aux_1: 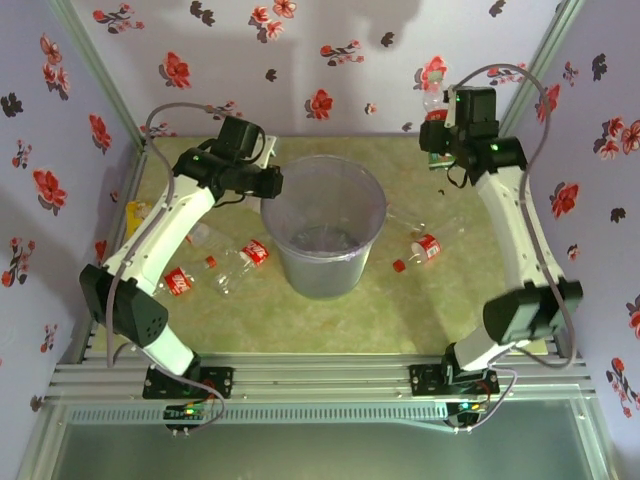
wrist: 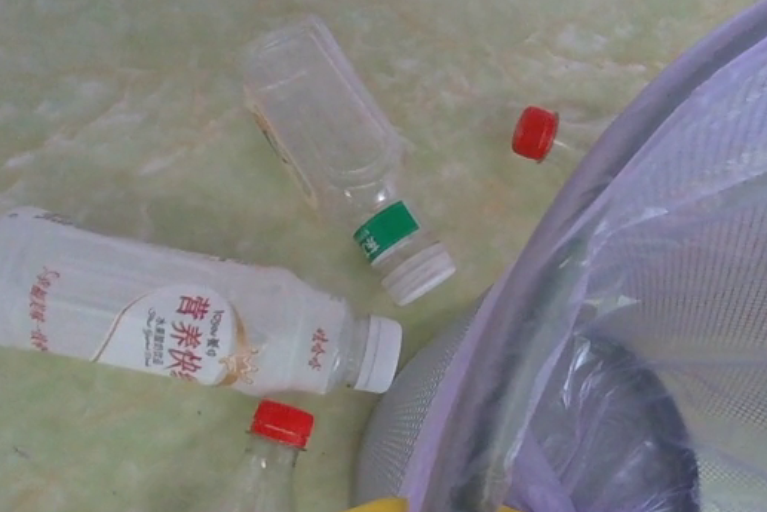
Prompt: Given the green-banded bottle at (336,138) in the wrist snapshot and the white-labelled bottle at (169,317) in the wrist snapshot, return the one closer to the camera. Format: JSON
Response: {"result": "white-labelled bottle"}

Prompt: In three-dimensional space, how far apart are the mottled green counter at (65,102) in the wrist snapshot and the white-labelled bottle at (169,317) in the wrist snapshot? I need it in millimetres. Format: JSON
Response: {"result_mm": 164}

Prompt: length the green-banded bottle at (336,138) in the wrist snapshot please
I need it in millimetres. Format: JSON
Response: {"result_mm": 165}

